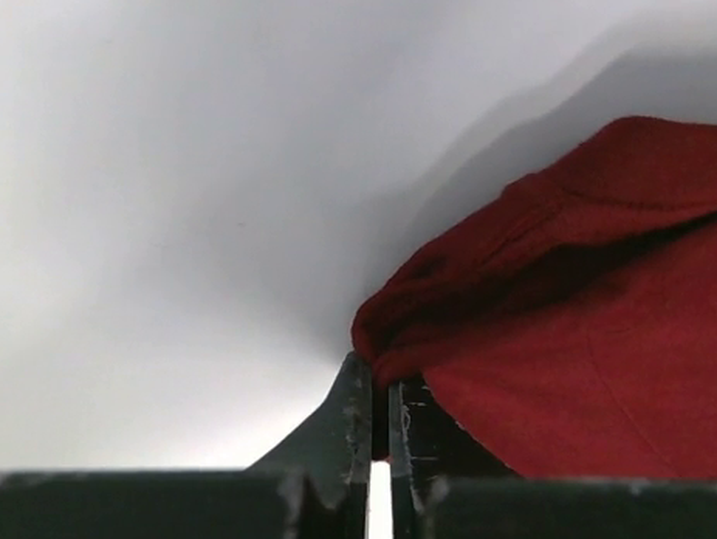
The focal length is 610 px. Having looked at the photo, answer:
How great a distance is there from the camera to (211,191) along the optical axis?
125 mm

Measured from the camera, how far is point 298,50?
0.112 meters

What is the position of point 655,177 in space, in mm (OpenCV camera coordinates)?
(64, -20, 128)

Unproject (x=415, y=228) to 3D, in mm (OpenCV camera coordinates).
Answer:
(13, -9, 133)

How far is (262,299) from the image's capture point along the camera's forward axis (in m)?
0.140

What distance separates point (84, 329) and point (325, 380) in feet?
0.190

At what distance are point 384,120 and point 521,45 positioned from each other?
0.029 m

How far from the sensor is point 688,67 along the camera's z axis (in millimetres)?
119

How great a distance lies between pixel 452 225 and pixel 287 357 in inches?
2.05

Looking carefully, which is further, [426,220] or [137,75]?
[426,220]

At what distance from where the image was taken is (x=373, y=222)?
131 mm

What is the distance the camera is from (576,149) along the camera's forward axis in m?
0.127

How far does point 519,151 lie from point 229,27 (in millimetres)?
61

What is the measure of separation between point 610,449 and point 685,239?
0.209 ft

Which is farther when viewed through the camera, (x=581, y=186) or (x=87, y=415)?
(x=87, y=415)

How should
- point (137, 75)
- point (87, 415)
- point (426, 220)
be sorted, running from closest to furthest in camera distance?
1. point (137, 75)
2. point (426, 220)
3. point (87, 415)

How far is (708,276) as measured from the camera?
0.450 feet

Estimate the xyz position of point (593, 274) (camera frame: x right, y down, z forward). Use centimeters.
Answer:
(5.4, 0.1, 13.8)

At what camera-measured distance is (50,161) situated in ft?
0.391

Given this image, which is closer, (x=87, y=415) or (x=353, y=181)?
(x=353, y=181)

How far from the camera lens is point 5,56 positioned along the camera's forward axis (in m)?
0.109

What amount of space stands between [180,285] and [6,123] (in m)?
0.045

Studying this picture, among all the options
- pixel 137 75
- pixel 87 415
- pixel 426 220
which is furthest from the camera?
pixel 87 415
